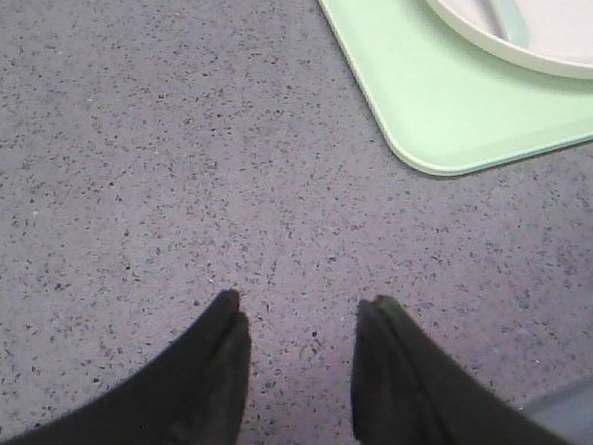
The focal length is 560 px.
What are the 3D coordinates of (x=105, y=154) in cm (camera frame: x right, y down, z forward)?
(-10.8, -3.9, 32.1)

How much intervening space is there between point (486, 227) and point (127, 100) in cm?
22.3

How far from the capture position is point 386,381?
100 millimetres

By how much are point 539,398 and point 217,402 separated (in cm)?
21.9

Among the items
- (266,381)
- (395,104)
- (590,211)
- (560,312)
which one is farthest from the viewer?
(395,104)

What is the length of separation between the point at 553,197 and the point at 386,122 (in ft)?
0.344

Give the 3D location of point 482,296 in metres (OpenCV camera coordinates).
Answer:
(0.096, 0.038, 0.286)

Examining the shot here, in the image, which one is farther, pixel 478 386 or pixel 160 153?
pixel 160 153

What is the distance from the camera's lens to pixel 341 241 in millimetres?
299

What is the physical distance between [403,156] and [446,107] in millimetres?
51

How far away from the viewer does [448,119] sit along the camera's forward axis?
1.114 ft

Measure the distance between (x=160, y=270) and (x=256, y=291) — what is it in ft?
0.163

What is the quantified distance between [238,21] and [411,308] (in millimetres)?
224

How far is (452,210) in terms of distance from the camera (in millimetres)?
310

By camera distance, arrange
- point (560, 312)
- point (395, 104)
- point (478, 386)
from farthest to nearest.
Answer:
point (395, 104) → point (560, 312) → point (478, 386)

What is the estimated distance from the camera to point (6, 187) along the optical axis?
30.8 centimetres

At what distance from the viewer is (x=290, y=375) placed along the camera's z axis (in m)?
0.264

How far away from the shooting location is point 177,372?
0.084 metres

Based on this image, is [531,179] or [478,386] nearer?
[478,386]

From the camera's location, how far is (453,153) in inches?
12.90

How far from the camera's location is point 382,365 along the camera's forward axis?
0.336 ft

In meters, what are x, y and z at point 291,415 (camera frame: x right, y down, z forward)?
(-0.002, 0.087, 0.256)

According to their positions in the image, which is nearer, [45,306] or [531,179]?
[45,306]
